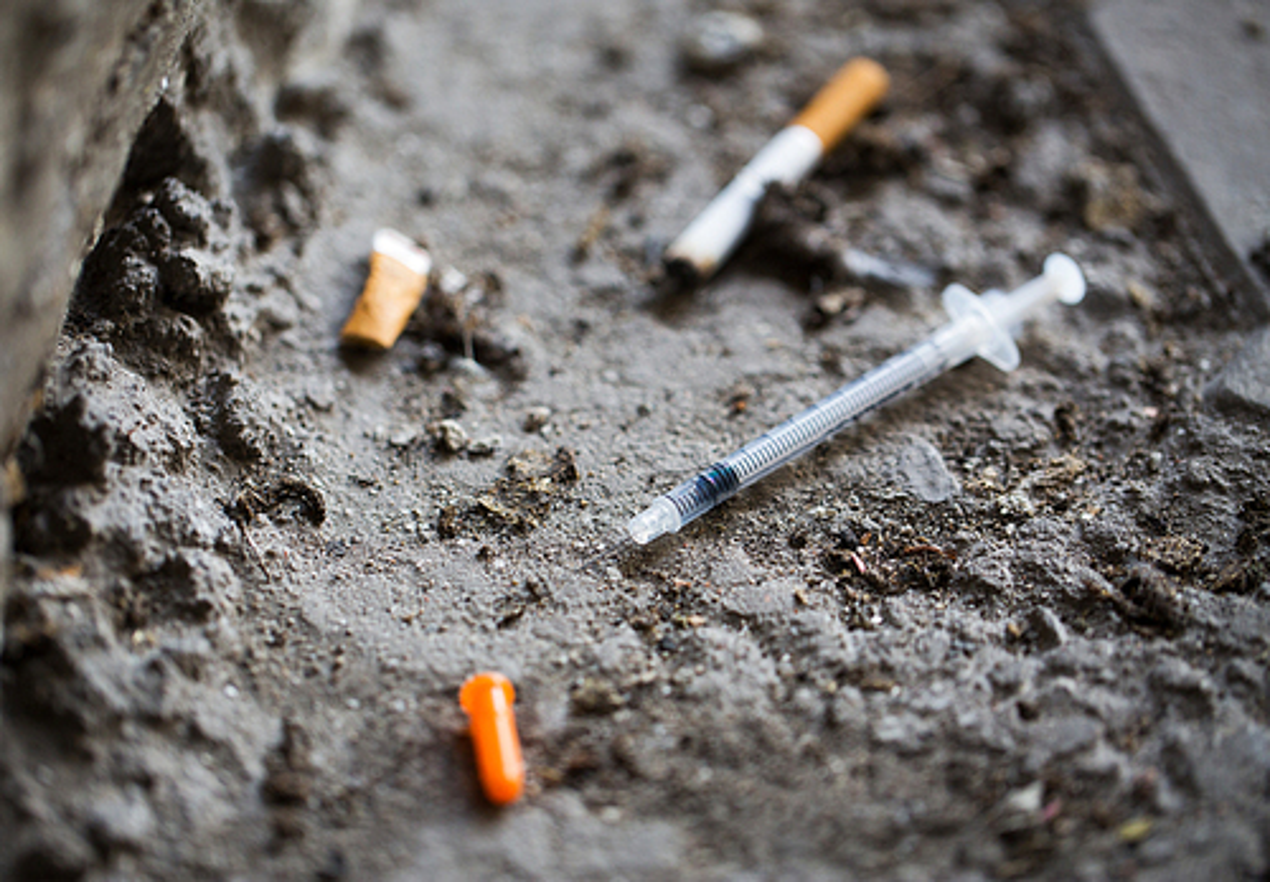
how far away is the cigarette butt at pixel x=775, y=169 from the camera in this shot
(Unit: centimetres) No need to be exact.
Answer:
27 centimetres.
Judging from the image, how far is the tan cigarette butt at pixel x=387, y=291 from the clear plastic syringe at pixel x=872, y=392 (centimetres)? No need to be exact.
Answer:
9 centimetres.
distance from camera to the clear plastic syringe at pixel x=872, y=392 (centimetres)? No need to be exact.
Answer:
23 centimetres.
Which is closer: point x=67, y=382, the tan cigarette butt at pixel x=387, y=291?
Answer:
Point x=67, y=382.
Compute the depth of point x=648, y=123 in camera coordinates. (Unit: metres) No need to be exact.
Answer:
0.29 metres.
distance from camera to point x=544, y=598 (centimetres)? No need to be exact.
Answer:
20 centimetres.
